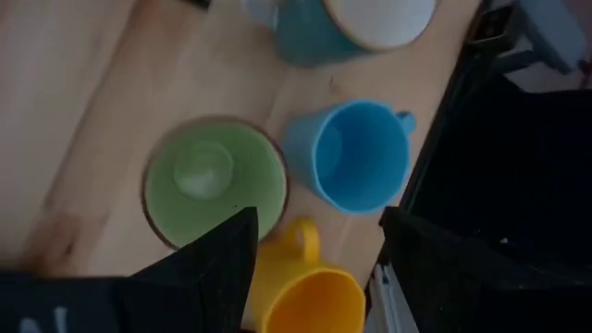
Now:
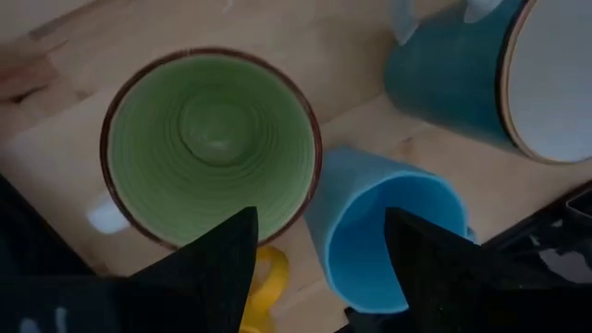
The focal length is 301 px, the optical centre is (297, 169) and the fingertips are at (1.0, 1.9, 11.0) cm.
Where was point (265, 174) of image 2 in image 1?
[255, 181]
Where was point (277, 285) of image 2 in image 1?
[315, 240]
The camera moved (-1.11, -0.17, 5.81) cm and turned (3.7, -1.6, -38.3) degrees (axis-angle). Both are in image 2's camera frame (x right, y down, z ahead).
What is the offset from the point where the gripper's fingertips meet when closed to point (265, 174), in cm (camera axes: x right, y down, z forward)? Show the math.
In image 1: (255, 181)
Lens distortion: small
Without the rotation = (255, 181) rotated by (-3.7, 1.6, 38.3) degrees = (258, 173)
Parallax in x = 258 − 265 = -7 px, too small to triangulate
Depth by eye ≈ 15.7 cm
Right of the camera = (x − centre x) × depth ÷ focal length = (265 − 297) × 15.7 ÷ 301 = -1.7 cm
Down from the camera = (y − centre y) × depth ÷ focal length = (174 − 169) × 15.7 ÷ 301 = 0.3 cm
Offset = (right, down, depth) − fingertips = (-1.7, 0.3, 15.7) − (1.0, 1.9, 11.0) = (-2.7, -1.6, 4.7) cm
Would the fingertips close on that exact spot? no
